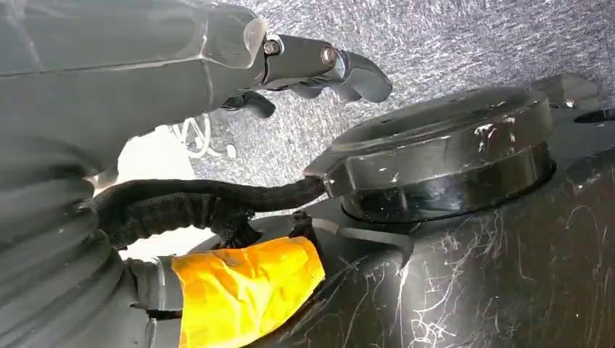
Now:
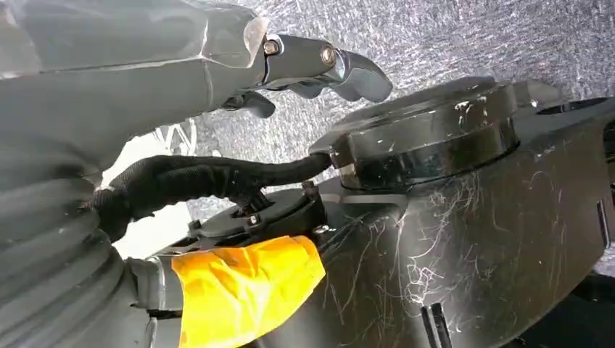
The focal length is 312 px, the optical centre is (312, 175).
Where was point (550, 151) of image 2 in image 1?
[594, 180]
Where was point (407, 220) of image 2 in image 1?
[411, 268]
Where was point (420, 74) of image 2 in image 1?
[441, 67]
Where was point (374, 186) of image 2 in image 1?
[376, 218]
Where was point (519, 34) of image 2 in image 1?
[554, 22]
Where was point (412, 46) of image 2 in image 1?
[433, 38]
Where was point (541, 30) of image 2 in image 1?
[580, 18]
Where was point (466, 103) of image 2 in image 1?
[489, 126]
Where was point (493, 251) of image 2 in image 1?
[518, 305]
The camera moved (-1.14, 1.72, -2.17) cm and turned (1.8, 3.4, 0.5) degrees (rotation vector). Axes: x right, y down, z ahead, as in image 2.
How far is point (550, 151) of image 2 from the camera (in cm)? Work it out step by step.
Match in image 1: (594, 180)
Lens distortion: small
Corrected for the turn = (594, 180) rotated by (-1.8, -3.4, -0.5) degrees = (562, 187)
Shift in y = 187 - 151 = 36 px
Pixels from centre = 187 - 175 = 12 px
Depth = (focal length * move down - pixels from centre * move ahead) / shift = (312 * 1.72 - 12 * (-2.17)) / 36 = (536.64 - (-26.04)) / 36 = 562.68 / 36 = 15.6 cm
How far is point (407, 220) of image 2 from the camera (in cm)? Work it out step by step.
Match in image 1: (411, 268)
Lens distortion: small
Corrected for the turn = (411, 268) rotated by (-1.8, -3.4, -0.5) degrees = (393, 276)
Shift in y = 276 - 220 = 56 px
Pixels from centre = 276 - 175 = 101 px
Depth = (focal length * move down - pixels from centre * move ahead) / shift = (312 * 1.72 - 101 * (-2.17)) / 56 = (536.64 - (-219.17)) / 56 = 755.81 / 56 = 13.5 cm
